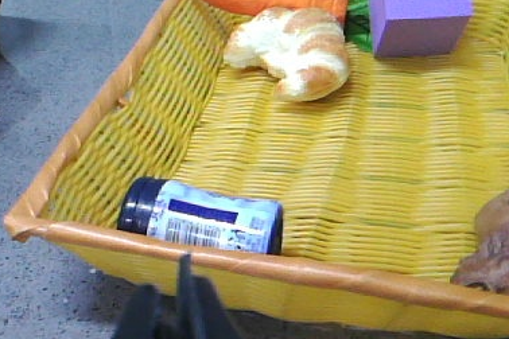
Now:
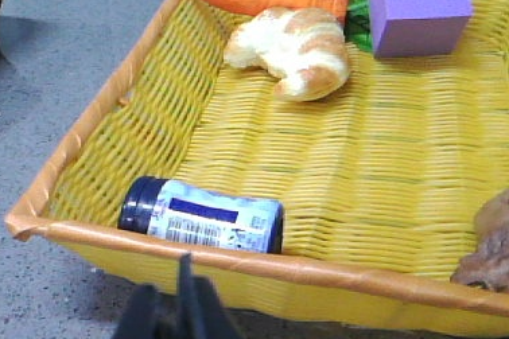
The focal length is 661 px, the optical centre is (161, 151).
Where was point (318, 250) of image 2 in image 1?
[317, 251]
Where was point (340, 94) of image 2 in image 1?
[339, 94]
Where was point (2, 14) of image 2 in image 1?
[1, 14]
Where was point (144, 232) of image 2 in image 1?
[144, 232]
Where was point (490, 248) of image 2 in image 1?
[491, 248]
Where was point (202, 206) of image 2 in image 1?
[201, 207]
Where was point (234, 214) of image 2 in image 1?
[234, 215]
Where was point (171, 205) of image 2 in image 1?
[170, 206]
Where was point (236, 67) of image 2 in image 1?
[236, 67]
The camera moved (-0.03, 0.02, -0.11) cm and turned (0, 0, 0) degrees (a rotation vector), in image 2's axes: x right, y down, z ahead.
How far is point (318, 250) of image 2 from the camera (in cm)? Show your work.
Match in image 1: (317, 251)
Lens distortion: small
Corrected for the turn = (317, 251) rotated by (0, 0, 0) degrees = (317, 251)
Shift in x = 317 - 318 = -1 px, too small to triangulate
Depth: about 36.2 cm
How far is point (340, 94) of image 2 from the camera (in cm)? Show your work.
Match in image 1: (339, 94)
Lens distortion: small
Corrected for the turn = (339, 94) rotated by (0, 0, 0) degrees = (339, 94)
Shift in x = 339 - 340 = -1 px, too small to triangulate
Depth: about 49.8 cm
